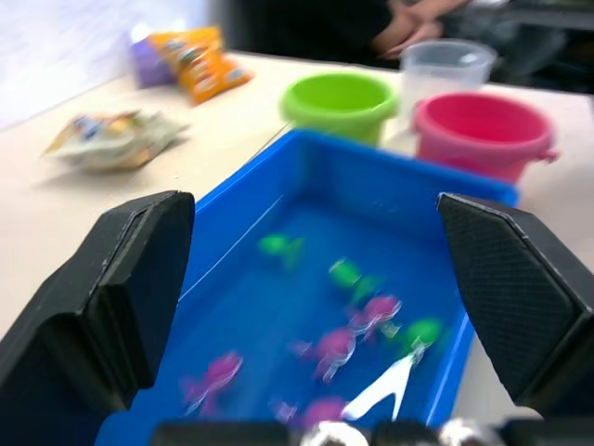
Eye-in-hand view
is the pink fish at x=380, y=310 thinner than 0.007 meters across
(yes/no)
No.

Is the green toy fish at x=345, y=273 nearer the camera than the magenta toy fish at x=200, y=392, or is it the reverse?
The magenta toy fish is closer.

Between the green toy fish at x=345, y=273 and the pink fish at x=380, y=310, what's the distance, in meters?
I get 0.042 meters.

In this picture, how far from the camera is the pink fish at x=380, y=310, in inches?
Approximately 9.8 inches.

